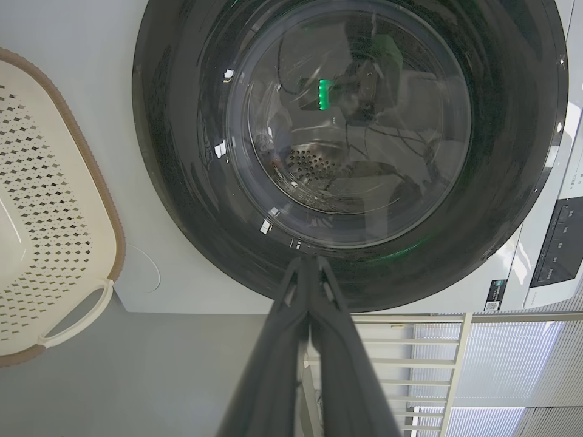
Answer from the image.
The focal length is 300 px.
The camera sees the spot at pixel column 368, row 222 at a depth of 0.371 m.
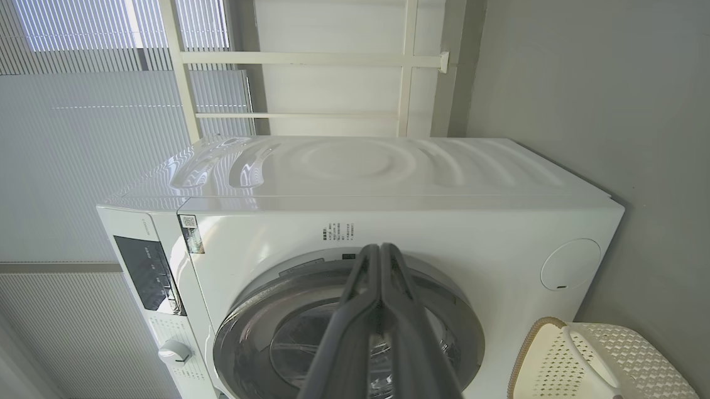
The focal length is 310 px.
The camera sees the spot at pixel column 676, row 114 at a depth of 0.371 m.
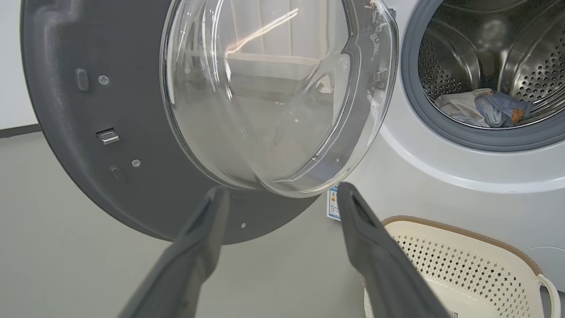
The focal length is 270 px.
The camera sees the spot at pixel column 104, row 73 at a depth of 0.181 m.
